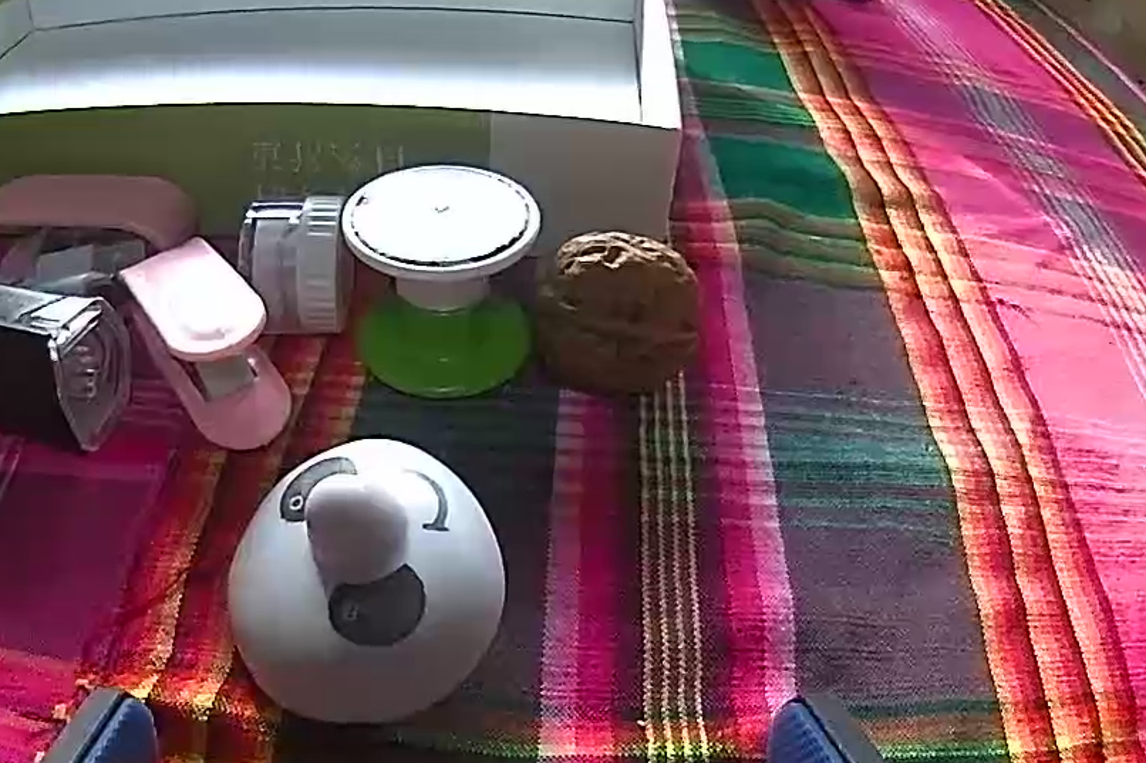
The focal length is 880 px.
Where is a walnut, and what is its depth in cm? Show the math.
Pixel: (614, 320)
Endpoints: (535, 313), (698, 313)
Span in the image = 698 - 535 = 163 px
Real span ~ 2.9 cm
Depth = focal length * real span / span in the image = 880 * 2.9 / 163 = 15.7 cm
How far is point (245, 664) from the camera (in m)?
0.125
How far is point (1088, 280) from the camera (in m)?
0.188
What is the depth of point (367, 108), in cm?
15.9
